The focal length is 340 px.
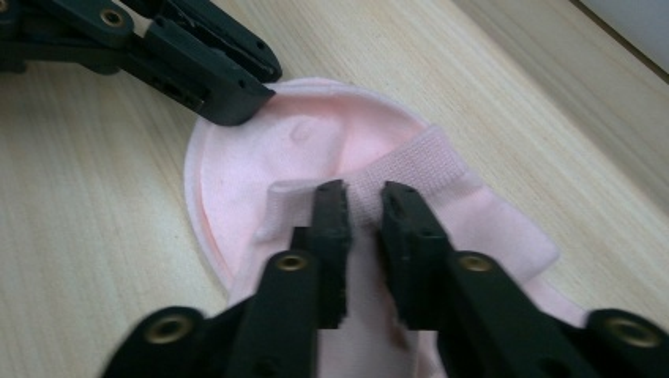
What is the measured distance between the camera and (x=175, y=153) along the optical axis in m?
0.128

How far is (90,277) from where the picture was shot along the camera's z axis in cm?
11.3

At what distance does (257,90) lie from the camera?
0.361ft

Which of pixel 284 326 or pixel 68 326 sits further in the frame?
pixel 68 326

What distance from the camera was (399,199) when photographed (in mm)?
85

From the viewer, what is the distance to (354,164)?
10.2cm

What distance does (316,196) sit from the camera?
8.8 centimetres

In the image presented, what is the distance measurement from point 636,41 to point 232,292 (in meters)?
0.175

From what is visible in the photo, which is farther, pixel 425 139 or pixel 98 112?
pixel 98 112

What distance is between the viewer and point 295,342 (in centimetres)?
4.9

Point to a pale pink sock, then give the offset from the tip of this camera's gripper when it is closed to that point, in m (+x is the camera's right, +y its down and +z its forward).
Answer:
(330, 150), offset (-0.010, -0.018, -0.011)

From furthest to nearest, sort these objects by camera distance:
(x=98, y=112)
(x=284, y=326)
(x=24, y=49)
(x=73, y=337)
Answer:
1. (x=98, y=112)
2. (x=73, y=337)
3. (x=24, y=49)
4. (x=284, y=326)

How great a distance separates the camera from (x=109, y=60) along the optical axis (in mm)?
93

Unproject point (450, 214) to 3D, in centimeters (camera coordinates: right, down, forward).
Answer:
(3.2, 0.7, 9.4)

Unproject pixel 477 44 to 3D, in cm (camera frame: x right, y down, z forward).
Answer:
(6.0, -6.0, 14.2)

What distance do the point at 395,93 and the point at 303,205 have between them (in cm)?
6.6

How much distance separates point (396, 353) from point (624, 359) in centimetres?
4.7

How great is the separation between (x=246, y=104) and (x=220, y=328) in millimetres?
75
